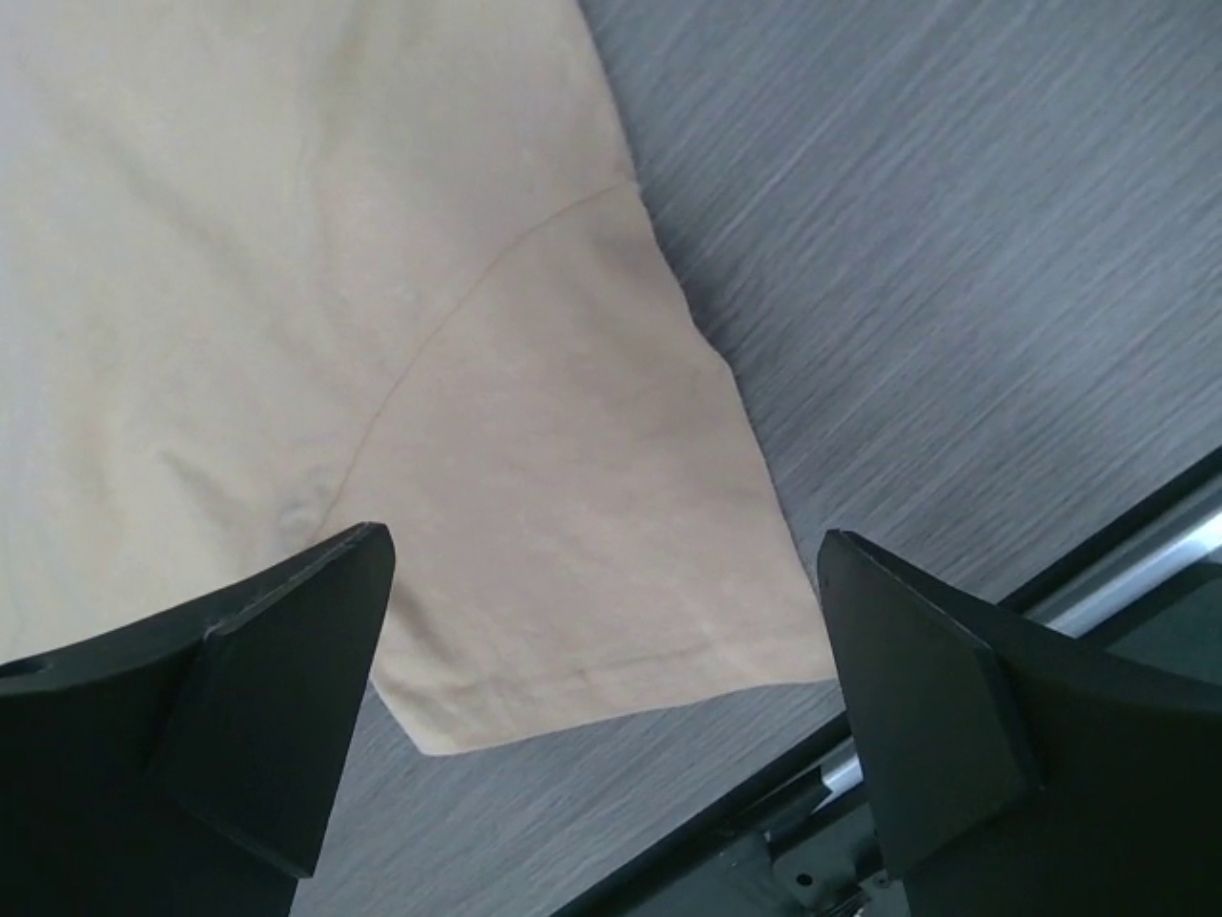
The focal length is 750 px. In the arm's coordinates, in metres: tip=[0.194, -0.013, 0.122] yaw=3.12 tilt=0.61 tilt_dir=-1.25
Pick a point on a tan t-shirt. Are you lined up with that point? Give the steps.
Tan t-shirt: at (333, 268)
Going straight down, the gripper lands at: (681, 413)
Error right in the image ~ -0.123 m
Error up in the image ~ 0.046 m
Image right, in the arm's axes = (cos(yaw), sin(yaw)) = (cos(3.12), sin(3.12)) = (-1.000, 0.022)
Image up, in the arm's axes = (-sin(yaw), cos(yaw)) = (-0.022, -1.000)
Move = error right * image right + error up * image up = -0.123 * (-1.000, 0.022) + 0.046 * (-0.022, -1.000) = (0.122, -0.049) m
Goal = tip + move = (0.194, -0.013) + (0.122, -0.049) = (0.316, -0.062) m
Length of the move = sqrt(0.122**2 + (-0.049)**2) = 0.131 m
Lined up (within 0.02 m)? 0.131 >= 0.02, so no
